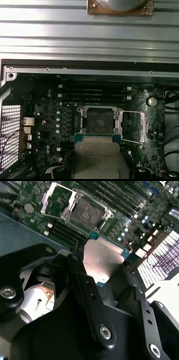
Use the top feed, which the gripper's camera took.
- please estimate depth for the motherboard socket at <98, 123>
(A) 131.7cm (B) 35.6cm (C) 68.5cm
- B
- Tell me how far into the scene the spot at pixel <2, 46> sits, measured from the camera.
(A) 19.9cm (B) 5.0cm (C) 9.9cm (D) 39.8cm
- D
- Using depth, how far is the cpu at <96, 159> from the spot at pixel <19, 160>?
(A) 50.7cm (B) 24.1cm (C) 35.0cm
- B
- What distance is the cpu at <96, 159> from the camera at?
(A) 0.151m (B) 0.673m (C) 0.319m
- A
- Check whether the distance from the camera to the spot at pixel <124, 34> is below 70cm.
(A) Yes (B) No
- A
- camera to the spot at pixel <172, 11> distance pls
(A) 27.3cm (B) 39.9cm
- B
